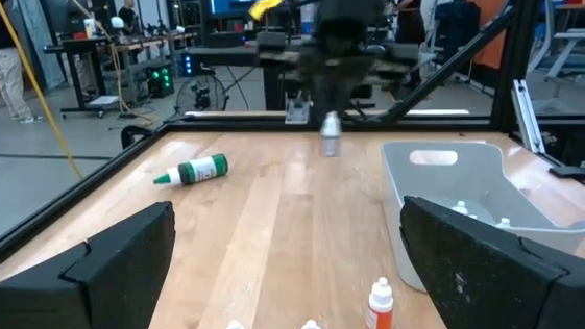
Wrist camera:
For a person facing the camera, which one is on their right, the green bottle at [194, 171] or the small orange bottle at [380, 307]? the green bottle
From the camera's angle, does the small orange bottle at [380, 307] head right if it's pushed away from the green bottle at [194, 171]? yes
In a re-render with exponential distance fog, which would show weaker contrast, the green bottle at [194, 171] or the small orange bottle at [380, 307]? the green bottle
